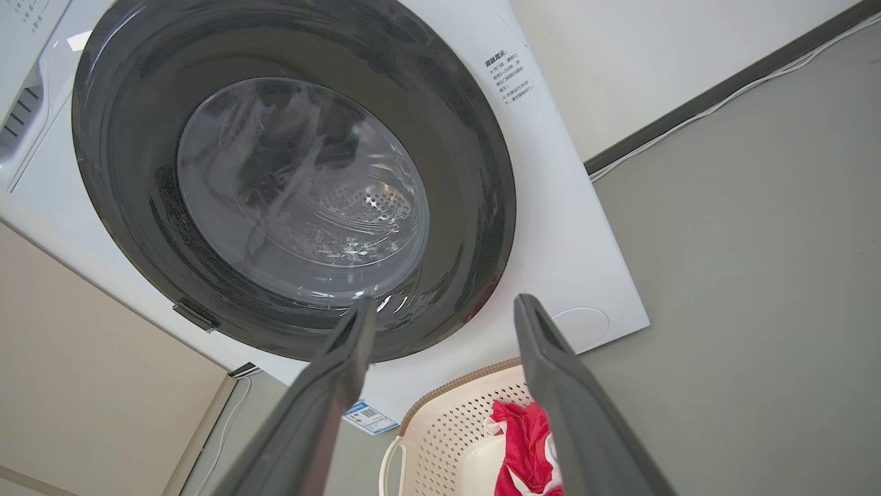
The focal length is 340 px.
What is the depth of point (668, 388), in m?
0.491
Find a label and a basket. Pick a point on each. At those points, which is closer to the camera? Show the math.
Label: pixel (506, 67), depth ≈ 33.8 cm
Basket: pixel (454, 455), depth ≈ 60.6 cm
Comparison: 33.8 < 60.6
Answer: label
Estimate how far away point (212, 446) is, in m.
1.316
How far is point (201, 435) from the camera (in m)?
1.362
